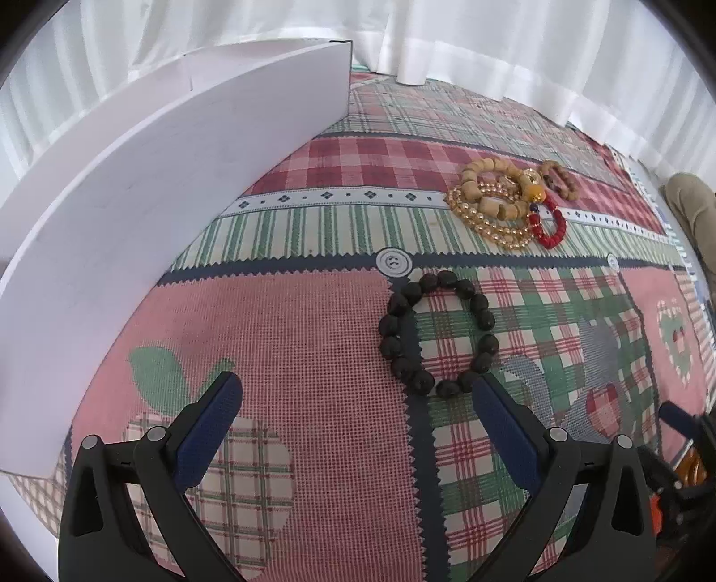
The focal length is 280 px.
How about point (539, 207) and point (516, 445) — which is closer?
point (516, 445)

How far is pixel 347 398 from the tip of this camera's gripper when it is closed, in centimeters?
1.7

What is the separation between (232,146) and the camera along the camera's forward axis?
16.4cm

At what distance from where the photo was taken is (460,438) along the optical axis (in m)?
0.12

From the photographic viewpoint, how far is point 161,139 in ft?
0.35

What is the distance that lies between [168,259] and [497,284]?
230 mm

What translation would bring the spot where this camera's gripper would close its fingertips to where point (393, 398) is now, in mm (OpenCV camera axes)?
(19, 17, 2)

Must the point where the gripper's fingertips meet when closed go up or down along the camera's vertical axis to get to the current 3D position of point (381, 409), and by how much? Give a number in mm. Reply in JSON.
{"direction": "down", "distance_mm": 22}

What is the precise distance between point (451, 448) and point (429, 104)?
1.346ft

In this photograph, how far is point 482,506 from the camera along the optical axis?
0.329 ft

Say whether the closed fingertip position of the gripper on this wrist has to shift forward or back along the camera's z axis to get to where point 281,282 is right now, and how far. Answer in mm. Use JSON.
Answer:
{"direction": "forward", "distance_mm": 31}

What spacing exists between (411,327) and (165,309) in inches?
6.12

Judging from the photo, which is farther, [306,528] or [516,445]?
[306,528]

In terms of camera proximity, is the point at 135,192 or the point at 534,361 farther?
the point at 534,361

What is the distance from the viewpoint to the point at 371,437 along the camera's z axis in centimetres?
12.2

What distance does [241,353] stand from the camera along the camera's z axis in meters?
0.14

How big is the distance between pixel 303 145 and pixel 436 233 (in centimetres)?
15.6

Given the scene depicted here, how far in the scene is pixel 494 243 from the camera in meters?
0.19

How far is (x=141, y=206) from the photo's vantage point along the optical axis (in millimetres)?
120

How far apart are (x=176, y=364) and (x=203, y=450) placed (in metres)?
0.09

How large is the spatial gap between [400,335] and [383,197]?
111mm

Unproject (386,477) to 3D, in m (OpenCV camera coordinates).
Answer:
(0.015, 0.088, 0.112)

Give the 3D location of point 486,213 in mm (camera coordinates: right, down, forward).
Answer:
(102, -64, 191)

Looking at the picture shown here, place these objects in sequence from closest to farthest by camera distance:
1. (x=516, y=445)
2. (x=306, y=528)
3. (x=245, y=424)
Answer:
(x=516, y=445), (x=306, y=528), (x=245, y=424)

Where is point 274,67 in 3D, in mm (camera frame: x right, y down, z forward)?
(-61, -170, 146)

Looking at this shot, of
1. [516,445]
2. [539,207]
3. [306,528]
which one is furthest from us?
[539,207]

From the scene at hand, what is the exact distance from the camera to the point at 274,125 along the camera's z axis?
0.622ft
